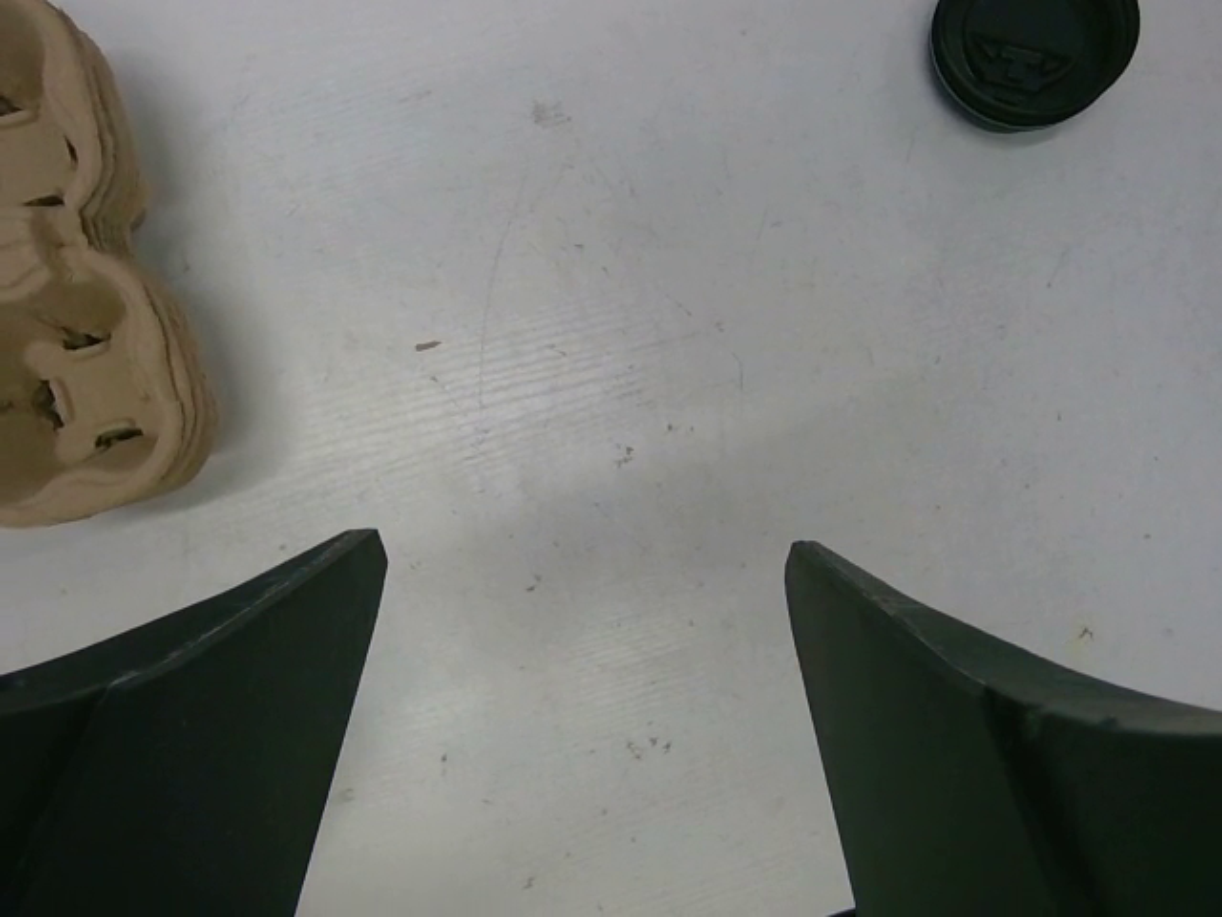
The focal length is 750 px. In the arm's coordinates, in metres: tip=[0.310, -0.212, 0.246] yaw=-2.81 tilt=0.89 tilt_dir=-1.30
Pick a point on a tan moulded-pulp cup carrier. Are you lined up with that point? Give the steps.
Tan moulded-pulp cup carrier: pixel (77, 325)
Spot straight below the gripper: (571, 502)
Gap right in the picture ≈ -0.216 m
Gap up in the picture ≈ 0.079 m
Picture right, in the arm's axes = (cos(yaw), sin(yaw)) = (cos(-2.81), sin(-2.81)) = (-0.946, -0.326)
Picture up, in the arm's axes = (-sin(yaw), cos(yaw)) = (0.326, -0.946)
Move = gap right × picture right + gap up × picture up = -0.216 × (-0.946, -0.326) + 0.079 × (0.326, -0.946) = (0.230, -0.004) m
New position = tip + move = (0.310, -0.212) + (0.230, -0.004) = (0.540, -0.216) m
Length of the move = √(0.230² + (-0.004)²) = 0.230 m
Lined up (within 0.02 m)? 0.230 ≥ 0.02, so no
